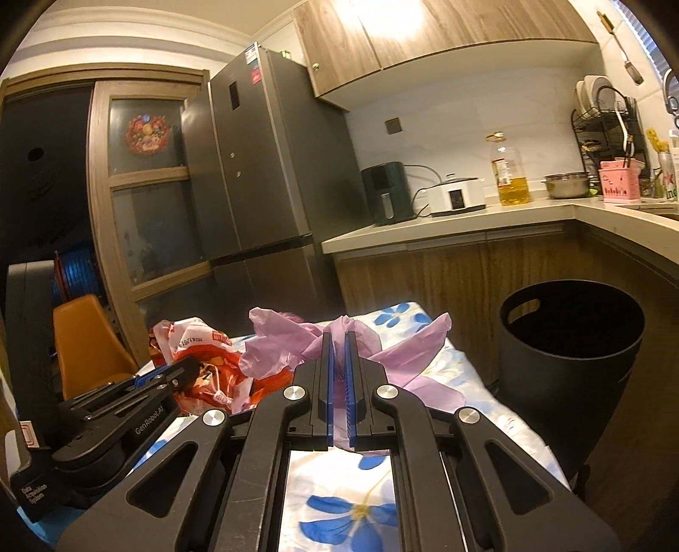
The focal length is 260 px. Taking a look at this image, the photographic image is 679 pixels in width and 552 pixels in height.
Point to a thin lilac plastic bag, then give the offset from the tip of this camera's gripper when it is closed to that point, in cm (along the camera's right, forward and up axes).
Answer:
[297, 339], offset (-2.4, 1.4, 0.2)

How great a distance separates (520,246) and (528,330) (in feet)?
1.691

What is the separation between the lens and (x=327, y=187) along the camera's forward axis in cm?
116.4

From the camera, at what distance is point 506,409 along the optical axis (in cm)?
22.2

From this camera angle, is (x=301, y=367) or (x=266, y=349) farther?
(x=266, y=349)

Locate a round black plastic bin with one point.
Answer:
[573,339]

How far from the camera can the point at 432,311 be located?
94.9 cm

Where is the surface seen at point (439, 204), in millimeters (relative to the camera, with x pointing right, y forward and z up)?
(440, 1042, 316)

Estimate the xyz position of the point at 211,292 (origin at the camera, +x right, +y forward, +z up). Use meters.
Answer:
(-0.752, 1.439, -0.086)

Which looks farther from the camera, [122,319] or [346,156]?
[346,156]

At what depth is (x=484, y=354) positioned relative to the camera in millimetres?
885

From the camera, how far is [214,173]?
1128 millimetres

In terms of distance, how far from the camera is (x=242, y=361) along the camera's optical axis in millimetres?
164

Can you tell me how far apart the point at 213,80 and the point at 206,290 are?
1.186m

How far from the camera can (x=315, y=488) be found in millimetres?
196

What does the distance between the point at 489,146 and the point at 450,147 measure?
26.6cm

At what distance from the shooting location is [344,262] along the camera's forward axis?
1082 mm

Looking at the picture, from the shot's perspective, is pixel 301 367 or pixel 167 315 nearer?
pixel 301 367

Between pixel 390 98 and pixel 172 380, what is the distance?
1621 mm
